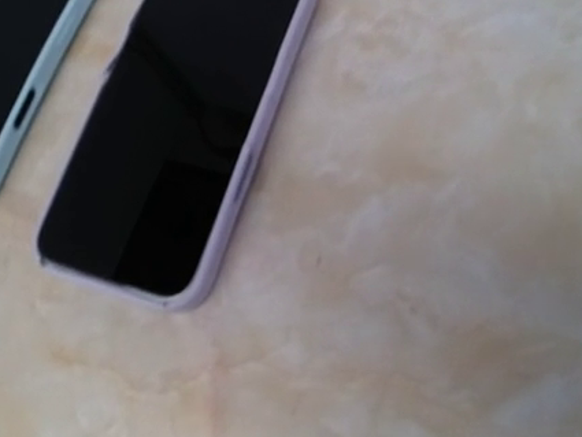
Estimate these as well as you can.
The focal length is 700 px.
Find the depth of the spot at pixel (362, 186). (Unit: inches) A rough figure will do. About 10 inches.
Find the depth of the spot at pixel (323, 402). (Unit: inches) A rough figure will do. About 9 inches.
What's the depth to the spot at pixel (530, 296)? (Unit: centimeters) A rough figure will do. About 22 centimeters.
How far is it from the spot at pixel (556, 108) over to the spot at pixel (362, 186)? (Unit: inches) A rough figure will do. About 3 inches.
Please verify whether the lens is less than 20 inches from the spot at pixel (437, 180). Yes.
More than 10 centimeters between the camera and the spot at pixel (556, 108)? Yes.
